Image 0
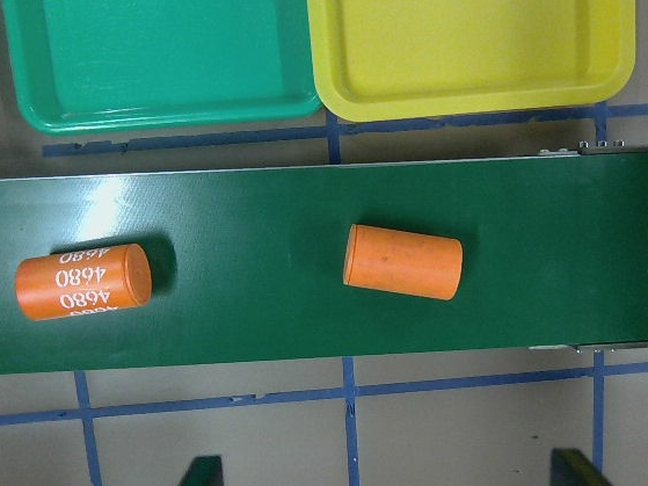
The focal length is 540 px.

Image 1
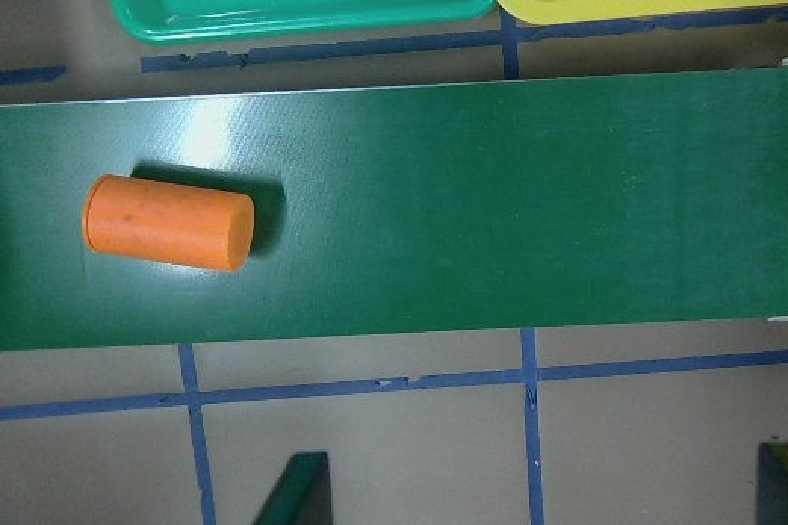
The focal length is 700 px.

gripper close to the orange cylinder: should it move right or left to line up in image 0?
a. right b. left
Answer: b
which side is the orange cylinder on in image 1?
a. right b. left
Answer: b
